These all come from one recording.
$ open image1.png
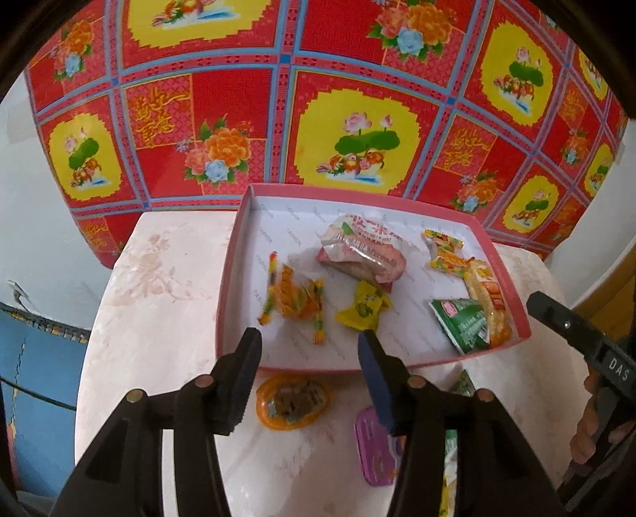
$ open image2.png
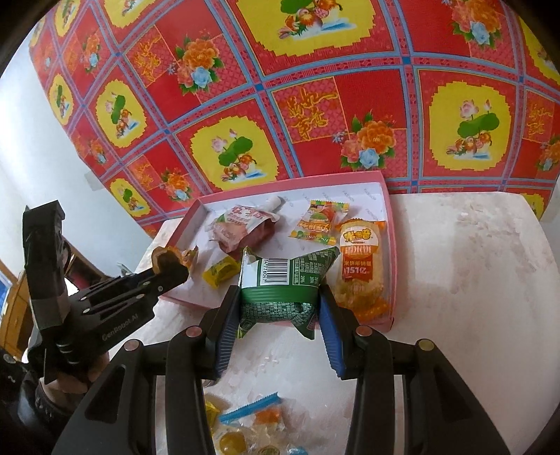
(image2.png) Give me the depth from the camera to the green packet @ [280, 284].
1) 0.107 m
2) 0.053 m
1) 0.107 m
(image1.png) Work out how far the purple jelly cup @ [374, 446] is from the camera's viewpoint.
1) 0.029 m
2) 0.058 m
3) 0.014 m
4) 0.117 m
4) 0.117 m
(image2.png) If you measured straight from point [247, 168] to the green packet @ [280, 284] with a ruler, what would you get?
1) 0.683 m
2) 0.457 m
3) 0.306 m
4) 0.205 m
4) 0.205 m
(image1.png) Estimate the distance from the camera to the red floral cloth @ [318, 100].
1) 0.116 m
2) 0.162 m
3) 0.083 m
2) 0.162 m
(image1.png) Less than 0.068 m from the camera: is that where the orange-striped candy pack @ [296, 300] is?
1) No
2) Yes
1) No
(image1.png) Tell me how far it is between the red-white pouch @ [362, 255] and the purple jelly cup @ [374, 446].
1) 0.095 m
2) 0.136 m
2) 0.136 m
